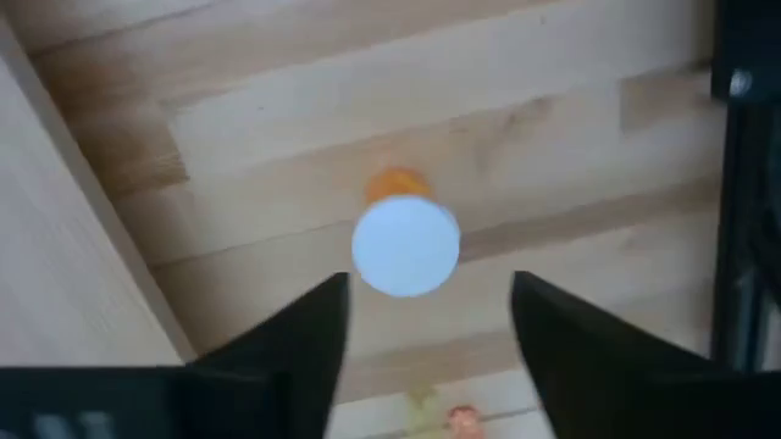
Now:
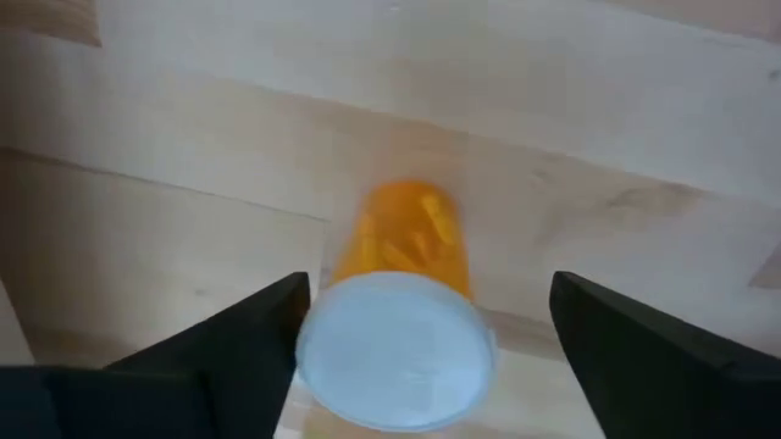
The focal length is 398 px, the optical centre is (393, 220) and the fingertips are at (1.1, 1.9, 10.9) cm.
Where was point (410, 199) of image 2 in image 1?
[390, 181]
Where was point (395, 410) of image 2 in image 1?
[417, 274]
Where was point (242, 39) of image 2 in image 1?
[261, 136]
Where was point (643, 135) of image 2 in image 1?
[497, 82]
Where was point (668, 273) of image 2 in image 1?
[569, 153]
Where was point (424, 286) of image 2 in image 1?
[407, 202]
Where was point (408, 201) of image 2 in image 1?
[389, 183]
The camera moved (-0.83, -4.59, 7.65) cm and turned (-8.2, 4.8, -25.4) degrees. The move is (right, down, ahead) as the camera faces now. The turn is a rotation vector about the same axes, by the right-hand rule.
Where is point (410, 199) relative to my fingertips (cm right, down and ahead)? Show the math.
Match in image 1: (390, 181)
Lens distortion: small
Without the rotation = (390, 181) rotated by (8.2, -4.8, 25.4) degrees = (387, 119)
Parallax in y = 119 - 199 = -80 px
Pixels from centre = 119 - 220 = -101 px
Depth = (focal length * move down - pixels from centre * move ahead) / parallax = (398 * (-4.59) - (-101) * 7.65) / (-80) = (-1826.82 - (-772.65)) / (-80) = -1054.17 / (-80) = 13.2 cm
Right of the camera = (x - centre x) * depth / focal length = (410 - 393) * 13.2 / 398 = 0.6 cm
Down from the camera = (y - centre y) * depth / focal length = (199 - 220) * 13.2 / 398 = -0.7 cm
Offset = (right, down, depth) - fingertips = (0.6, -0.7, 13.2) - (1.1, 1.9, 10.9) = (-0.5, -2.6, 2.3) cm
Between the fingers? no
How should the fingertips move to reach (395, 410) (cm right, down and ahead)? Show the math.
Match in image 1: (417, 274)
Lens distortion: small
Without the rotation = (417, 274) rotated by (8.2, -4.8, 25.4) degrees = (372, 216)
Parallax in y = 216 - 410 = -194 px
Pixels from centre = 216 - 220 = -4 px
Depth = (focal length * move down - pixels from centre * move ahead) / parallax = (398 * (-4.59) - (-4) * 7.65) / (-194) = (-1826.82 - (-30.6)) / (-194) = -1796.22 / (-194) = 9.3 cm
Right of the camera = (x - centre x) * depth / focal length = (395 - 393) * 9.3 / 398 = 0.0 cm
Down from the camera = (y - centre y) * depth / focal length = (410 - 220) * 9.3 / 398 = 4.4 cm
Offset = (right, down, depth) - fingertips = (0.0, 4.4, 9.3) - (1.1, 1.9, 10.9) = (-1.1, 2.5, -1.6) cm
Between the fingers? no
